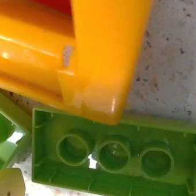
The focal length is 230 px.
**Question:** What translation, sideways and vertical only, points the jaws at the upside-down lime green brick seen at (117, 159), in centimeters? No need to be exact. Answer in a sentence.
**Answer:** The move is 0 cm to the left and 1 cm up.

